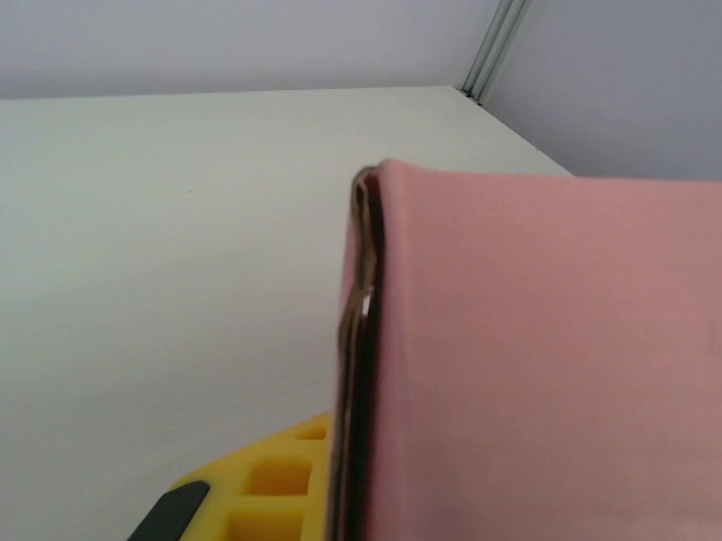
(1) distance from camera to the point at <107, 52>? (in cm) No need to be exact. Just the number.
Solution: 46
(2) The point at <390, 43> — depth? (in cm) No need to be exact. Just the number.
Solution: 66
(3) What distance is the point at <54, 236> from the camera at? (in cm) No need to be exact. Just the number.
Solution: 31
(4) Compute the norm of the vector from the point at <390, 43> to the point at <144, 134>. (in cm) No need to be exact. Just the number.
Solution: 41
